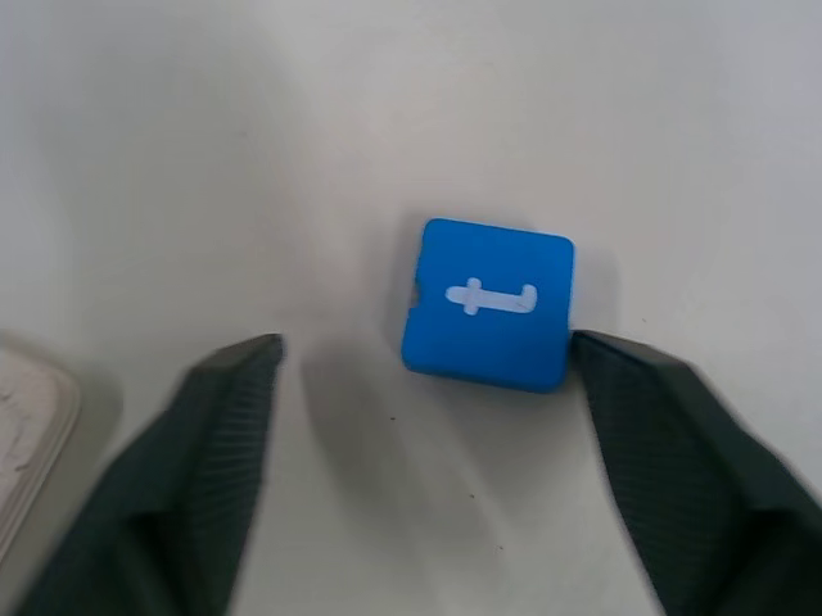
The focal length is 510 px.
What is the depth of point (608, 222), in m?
0.114
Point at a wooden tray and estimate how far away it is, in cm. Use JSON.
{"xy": [26, 416], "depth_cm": 10.3}
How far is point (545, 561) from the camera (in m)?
0.094
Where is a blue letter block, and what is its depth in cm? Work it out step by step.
Pixel: (488, 304)
Edge pixels: (480, 380), (504, 228)
Apparent span = √((504 − 480)² + (380 − 228)²) = 154 px
Physical span ≈ 3.2 cm
Depth = focal length × physical span ÷ apparent span = 510 × 3.2 ÷ 154 = 10.6 cm
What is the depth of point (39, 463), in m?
0.099
